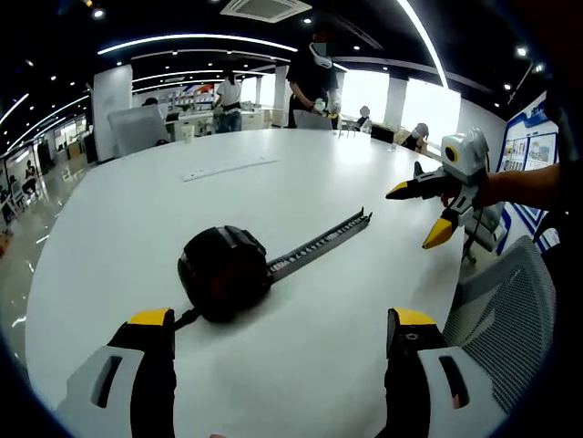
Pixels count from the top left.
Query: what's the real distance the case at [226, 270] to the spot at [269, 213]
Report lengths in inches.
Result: Approximately 8.4 inches
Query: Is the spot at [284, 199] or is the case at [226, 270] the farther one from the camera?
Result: The spot at [284, 199]
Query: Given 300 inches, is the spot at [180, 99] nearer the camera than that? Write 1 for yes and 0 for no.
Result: 1
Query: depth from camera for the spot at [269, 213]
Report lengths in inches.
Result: Approximately 13.8 inches
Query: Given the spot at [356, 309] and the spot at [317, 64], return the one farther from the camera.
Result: The spot at [317, 64]
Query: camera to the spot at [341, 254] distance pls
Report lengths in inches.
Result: Approximately 11.0 inches
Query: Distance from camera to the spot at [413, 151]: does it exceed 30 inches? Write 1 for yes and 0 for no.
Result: 1
